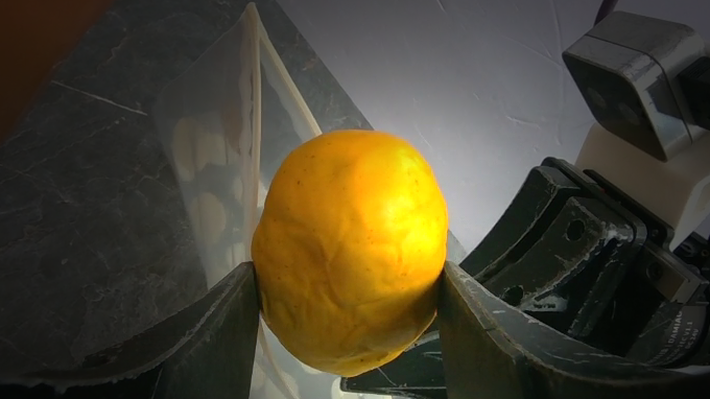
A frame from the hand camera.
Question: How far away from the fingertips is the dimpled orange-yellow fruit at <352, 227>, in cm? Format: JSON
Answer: {"answer_cm": 4.1}

